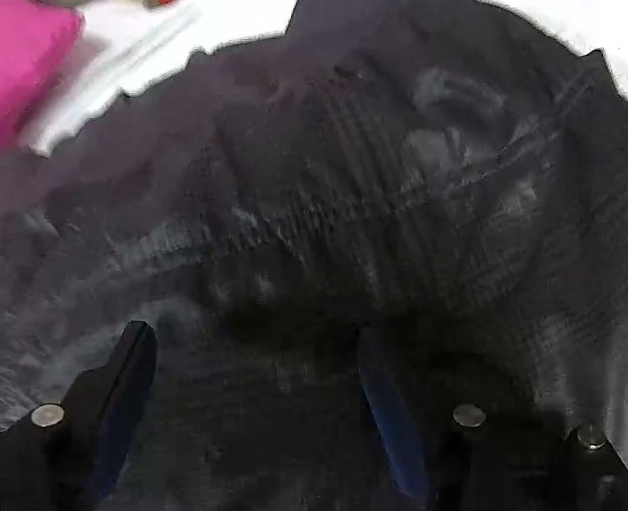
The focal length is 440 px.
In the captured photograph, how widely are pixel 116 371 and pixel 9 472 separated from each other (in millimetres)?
38

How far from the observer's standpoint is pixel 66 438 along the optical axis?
6.7 cm

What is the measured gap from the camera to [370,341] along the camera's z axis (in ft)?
0.358

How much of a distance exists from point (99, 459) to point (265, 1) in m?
0.388

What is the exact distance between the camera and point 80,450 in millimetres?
67

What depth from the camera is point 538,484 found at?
67 millimetres

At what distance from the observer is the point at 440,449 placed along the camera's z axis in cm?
7.6

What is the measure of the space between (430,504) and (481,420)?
0.062 ft

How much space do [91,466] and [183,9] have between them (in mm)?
484

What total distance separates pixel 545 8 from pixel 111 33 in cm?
46.5

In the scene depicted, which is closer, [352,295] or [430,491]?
[430,491]

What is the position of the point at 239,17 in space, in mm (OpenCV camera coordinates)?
(-63, -214, 351)

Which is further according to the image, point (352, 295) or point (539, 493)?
point (352, 295)

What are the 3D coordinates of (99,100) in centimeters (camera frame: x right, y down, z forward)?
(-21.4, -15.5, 38.4)

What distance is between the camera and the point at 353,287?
0.136 m

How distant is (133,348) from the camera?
0.328 feet

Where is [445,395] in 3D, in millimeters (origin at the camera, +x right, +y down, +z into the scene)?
(28, 30, 88)

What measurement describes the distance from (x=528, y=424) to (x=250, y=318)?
0.092 meters

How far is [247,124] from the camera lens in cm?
17.4

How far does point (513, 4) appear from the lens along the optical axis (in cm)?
22.9
